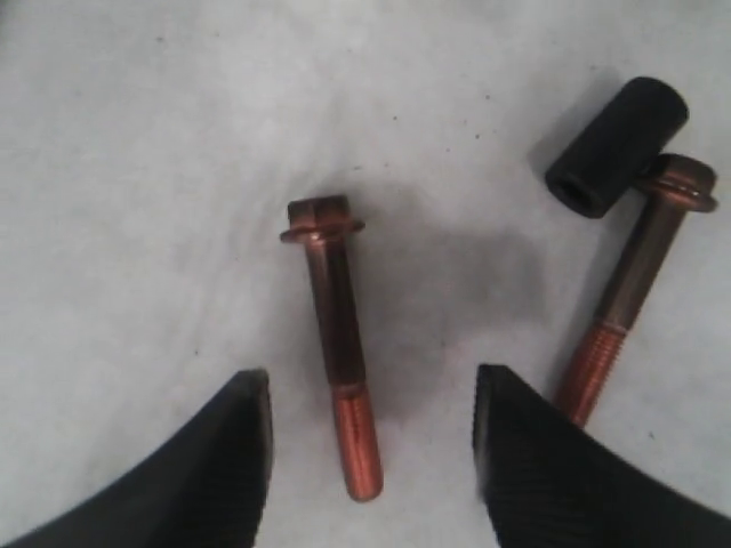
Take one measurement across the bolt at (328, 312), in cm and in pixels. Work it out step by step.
Physical size: about 6.5 cm
Endpoints: (320, 197), (340, 462)
Size in the image = sqrt((340 - 320)^2 + (462 - 197)^2) = 266 px
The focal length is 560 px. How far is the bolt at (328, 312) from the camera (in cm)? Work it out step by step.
Distance = focal length * physical size / size in the image = 560 * 6.5 / 266 = 13.7 cm
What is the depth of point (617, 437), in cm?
15.2
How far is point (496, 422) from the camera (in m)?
0.100
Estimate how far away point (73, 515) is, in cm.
6.8
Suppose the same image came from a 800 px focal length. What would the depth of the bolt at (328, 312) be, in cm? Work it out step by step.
Distance = focal length * physical size / size in the image = 800 * 6.5 / 266 = 19.5 cm
